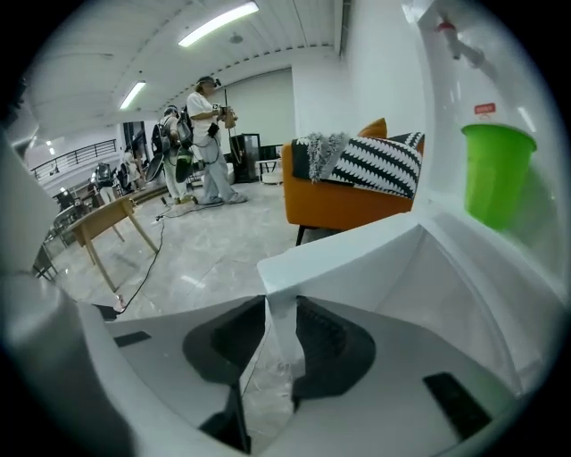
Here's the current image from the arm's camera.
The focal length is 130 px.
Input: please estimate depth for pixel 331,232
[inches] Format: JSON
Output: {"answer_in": 34.5}
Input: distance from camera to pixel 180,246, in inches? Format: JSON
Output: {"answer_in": 33.1}
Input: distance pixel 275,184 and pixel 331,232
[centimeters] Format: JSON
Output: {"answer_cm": 189.9}
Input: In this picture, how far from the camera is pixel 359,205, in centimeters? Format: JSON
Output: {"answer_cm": 52.7}
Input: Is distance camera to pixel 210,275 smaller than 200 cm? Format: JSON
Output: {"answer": true}
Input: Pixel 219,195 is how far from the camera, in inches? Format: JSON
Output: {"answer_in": 64.5}
